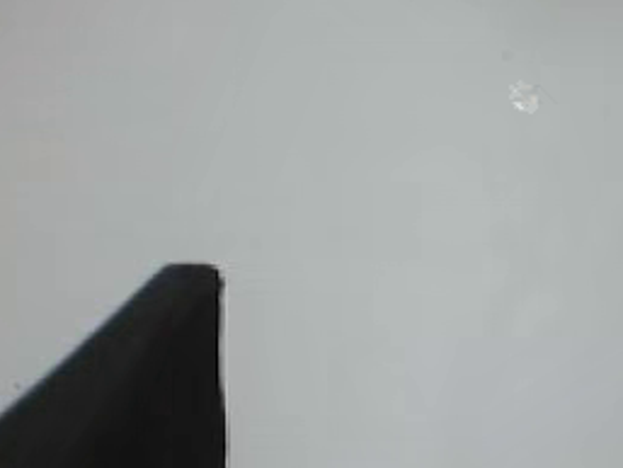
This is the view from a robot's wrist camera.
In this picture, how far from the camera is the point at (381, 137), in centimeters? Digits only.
32.8
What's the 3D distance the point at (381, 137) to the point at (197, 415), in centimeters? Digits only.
22.1
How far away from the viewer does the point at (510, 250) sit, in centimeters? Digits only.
32.7
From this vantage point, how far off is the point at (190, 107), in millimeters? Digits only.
341
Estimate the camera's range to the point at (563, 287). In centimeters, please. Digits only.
32.5
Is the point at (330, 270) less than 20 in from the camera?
Yes
